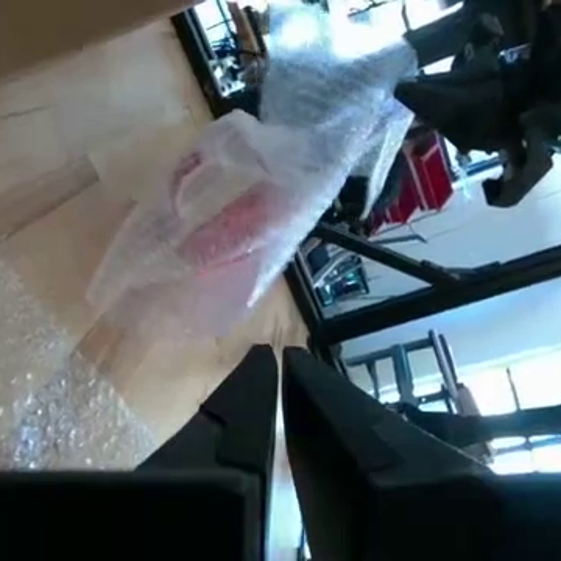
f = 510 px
* **horizontal and vertical TCP correction for the bubble wrap seen at (285, 158):** Right by 2.3 cm, up by 1.9 cm
* **the bubble wrap seen at (285, 158) camera depth:** 34.2 cm
